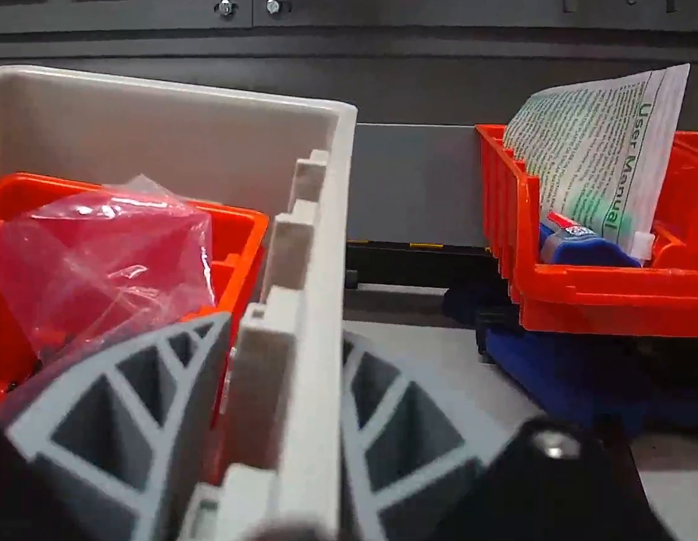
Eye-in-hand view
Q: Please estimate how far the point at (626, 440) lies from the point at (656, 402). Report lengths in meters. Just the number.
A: 0.032
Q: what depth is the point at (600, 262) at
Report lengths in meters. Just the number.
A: 0.274
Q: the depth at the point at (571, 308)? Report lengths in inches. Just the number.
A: 10.9
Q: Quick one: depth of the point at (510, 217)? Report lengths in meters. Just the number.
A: 0.304
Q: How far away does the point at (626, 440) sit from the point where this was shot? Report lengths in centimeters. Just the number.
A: 32.6
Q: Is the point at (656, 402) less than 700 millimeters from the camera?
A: yes
